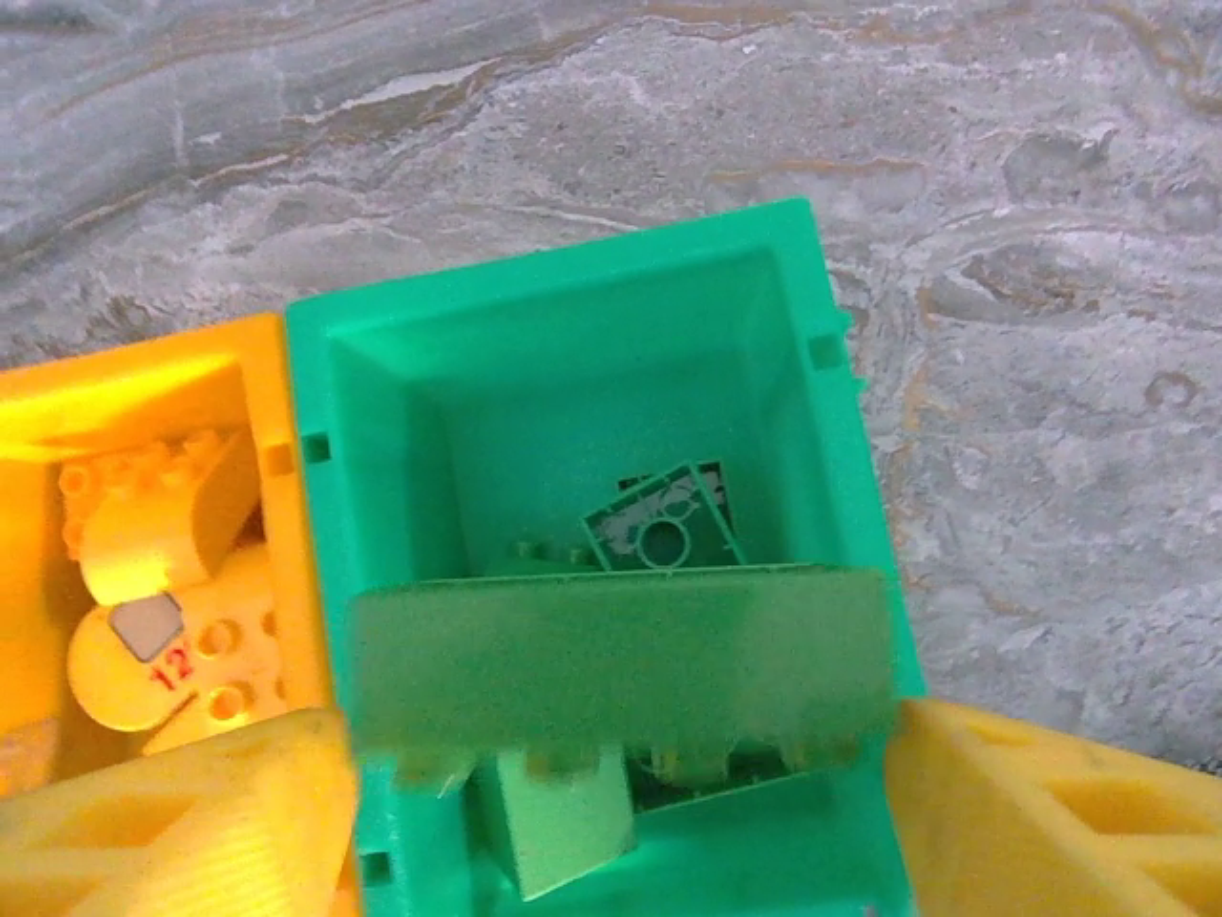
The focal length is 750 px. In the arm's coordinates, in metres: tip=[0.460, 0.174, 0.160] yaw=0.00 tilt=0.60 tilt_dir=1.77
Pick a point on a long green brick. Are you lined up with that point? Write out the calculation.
Long green brick: at (621, 660)
Spot straight below the gripper: (622, 741)
Offset right in the picture ≈ 0.003 m
Offset up in the picture ≈ 0.013 m
Picture right, in the arm's axes = (cos(yaw), sin(yaw)) = (cos(0.00), sin(0.00)) = (1.000, 0.000)
Picture up, in the arm's axes = (-sin(yaw), cos(yaw)) = (0.000, 1.000)
Move = offset right · picture right + offset up · picture up = 0.003 · (1.000, 0.000) + 0.013 · (0.000, 1.000) = (0.003, 0.013) m
Target = tip + move = (0.460, 0.174) + (0.003, 0.013) = (0.463, 0.187) m
Distance to move = √(0.003² + 0.013²) = 0.013 m
Lined up (within 0.02 m)? 0.013 < 0.02, so yes
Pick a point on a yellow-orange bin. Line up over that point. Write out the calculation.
Yellow-orange bin: at (134, 392)
Spot straight below the gripper: (622, 741)
Offset right in the picture ≈ -0.125 m
Offset up in the picture ≈ 0.066 m
Picture right, in the arm's axes = (cos(yaw), sin(yaw)) = (cos(0.00), sin(0.00)) = (1.000, 0.000)
Picture up, in the arm's axes = (-sin(yaw), cos(yaw)) = (0.000, 1.000)
Move = offset right · picture right + offset up · picture up = -0.125 · (1.000, 0.000) + 0.066 · (0.000, 1.000) = (-0.125, 0.066) m
Target = tip + move = (0.460, 0.174) + (-0.125, 0.066) = (0.335, 0.240) m
Distance to move = √((-0.125)² + 0.066²) = 0.141 m
Lined up to begin with (within 0.02 m)? 0.141 ≥ 0.02, so no
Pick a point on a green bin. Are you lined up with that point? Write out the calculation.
Green bin: at (573, 363)
Spot straight below the gripper: (622, 741)
Offset right in the picture ≈ -0.025 m
Offset up in the picture ≈ 0.079 m
Picture right, in the arm's axes = (cos(yaw), sin(yaw)) = (cos(0.00), sin(0.00)) = (1.000, 0.000)
Picture up, in the arm's axes = (-sin(yaw), cos(yaw)) = (0.000, 1.000)
Move = offset right · picture right + offset up · picture up = -0.025 · (1.000, 0.000) + 0.079 · (0.000, 1.000) = (-0.025, 0.079) m
Target = tip + move = (0.460, 0.174) + (-0.025, 0.079) = (0.435, 0.253) m
Distance to move = √((-0.025)² + 0.079²) = 0.083 m
Lined up (within 0.02 m)? 0.083 ≥ 0.02, so no
